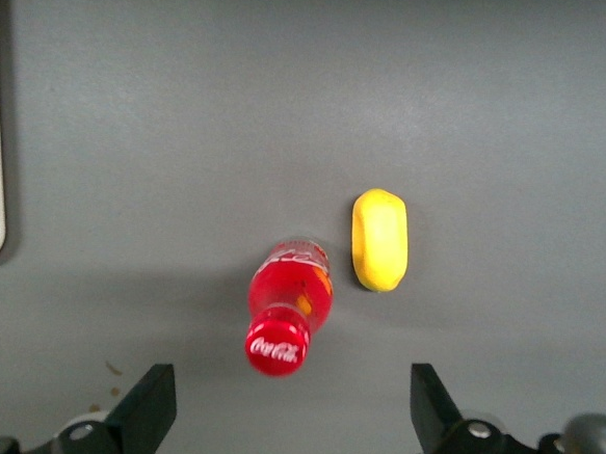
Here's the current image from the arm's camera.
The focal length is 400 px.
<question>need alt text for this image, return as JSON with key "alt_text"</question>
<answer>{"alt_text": "Wrist-camera view of a red Coca-Cola bottle and a yellow oblong object on a grey surface, with black gripper fingers at the lower edge"}</answer>
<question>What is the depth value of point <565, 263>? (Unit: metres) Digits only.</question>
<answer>0.35</answer>
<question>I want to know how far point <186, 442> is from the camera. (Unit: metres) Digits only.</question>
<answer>0.38</answer>
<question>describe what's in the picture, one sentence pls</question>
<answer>A red Coca-Cola bottle and a smooth yellow oblong object sit on a plain grey surface, with two black gripper fingers at the bottom of the frame.</answer>
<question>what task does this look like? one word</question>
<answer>Grasping</answer>
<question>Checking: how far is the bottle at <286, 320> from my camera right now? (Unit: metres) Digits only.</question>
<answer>0.18</answer>
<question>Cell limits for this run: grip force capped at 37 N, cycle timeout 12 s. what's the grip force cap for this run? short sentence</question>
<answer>The grip force is capped at 37 N.</answer>
